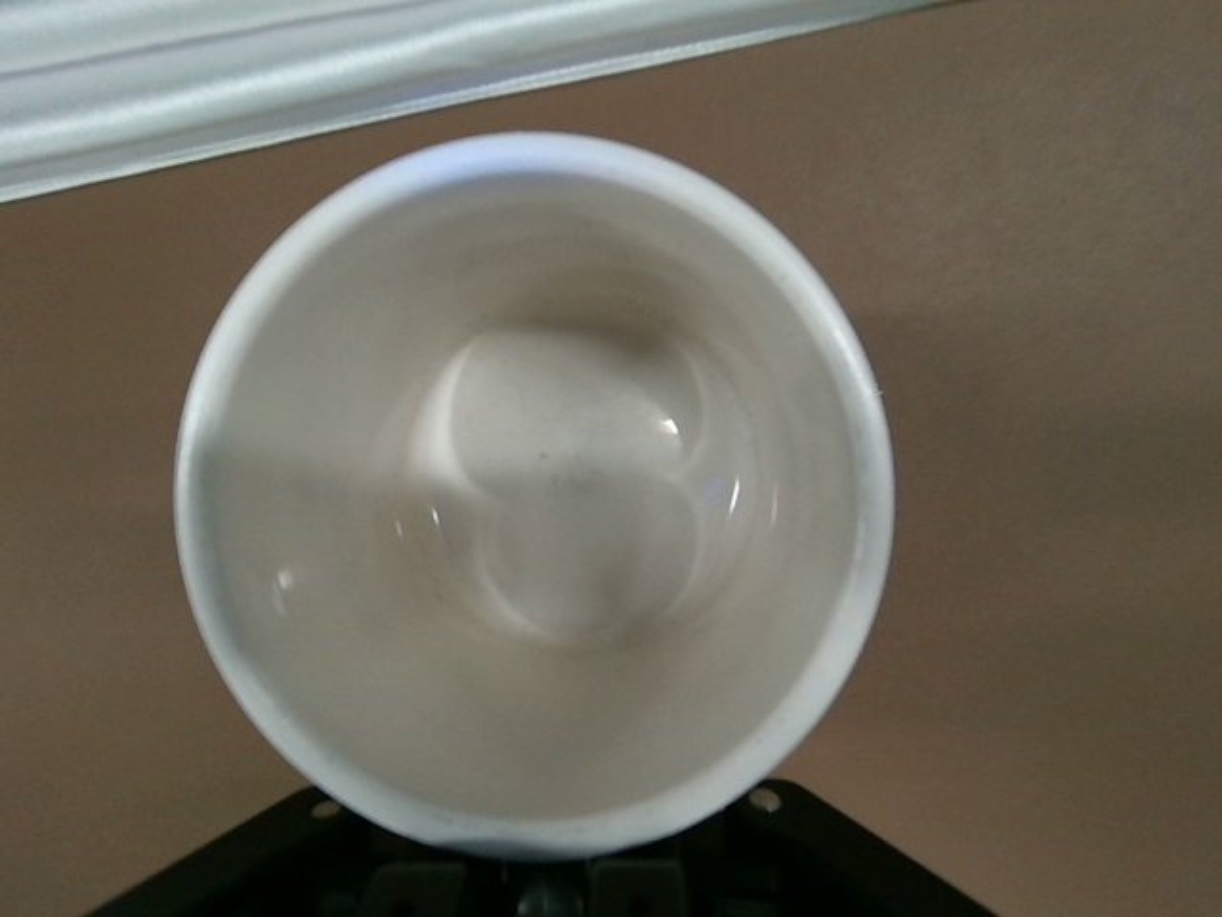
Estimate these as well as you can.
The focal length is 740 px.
Question: What's the grasp width for the cup @ x=531, y=486? Answer in cm. Just the number.
Answer: 9.1

Question: Distance of the cup @ x=531, y=486 from the lens? Answer in cm. Just the number.
Answer: 17.9

